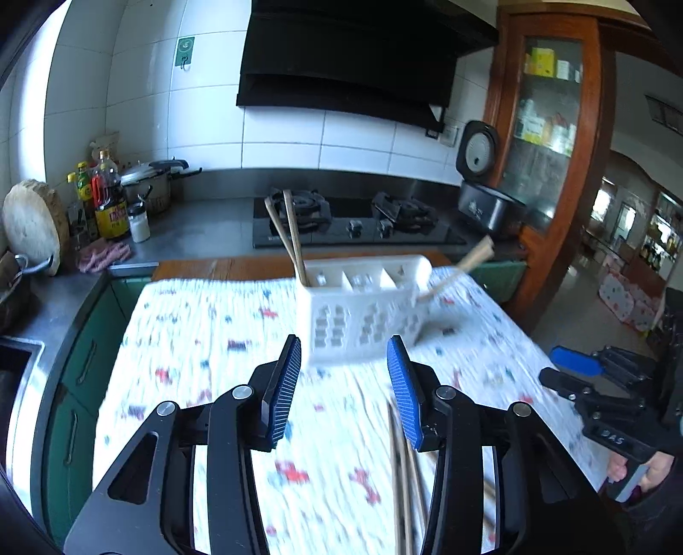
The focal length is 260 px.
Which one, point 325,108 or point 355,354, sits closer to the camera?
point 355,354

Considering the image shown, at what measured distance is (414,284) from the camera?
326mm

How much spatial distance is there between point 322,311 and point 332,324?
2.5 cm

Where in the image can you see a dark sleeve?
[660, 508]

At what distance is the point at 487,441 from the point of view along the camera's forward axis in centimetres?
6.1

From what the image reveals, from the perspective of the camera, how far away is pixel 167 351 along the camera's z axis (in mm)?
333

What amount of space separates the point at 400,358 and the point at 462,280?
0.601 m

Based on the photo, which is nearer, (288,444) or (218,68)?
(288,444)

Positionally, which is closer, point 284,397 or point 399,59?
point 284,397

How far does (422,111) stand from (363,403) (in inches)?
45.34

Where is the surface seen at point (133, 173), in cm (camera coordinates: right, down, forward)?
(-71.7, -34.6, 62.6)

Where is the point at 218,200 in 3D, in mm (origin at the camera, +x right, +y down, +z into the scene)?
(-506, -303, 942)

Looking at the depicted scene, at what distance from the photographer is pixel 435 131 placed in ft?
3.391

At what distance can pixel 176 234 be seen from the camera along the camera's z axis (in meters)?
0.678

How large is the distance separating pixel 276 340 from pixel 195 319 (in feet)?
0.511

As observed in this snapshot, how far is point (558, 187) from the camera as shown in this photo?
843 millimetres

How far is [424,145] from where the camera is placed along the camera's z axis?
3.692 feet

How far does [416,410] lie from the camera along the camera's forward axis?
0.073 meters
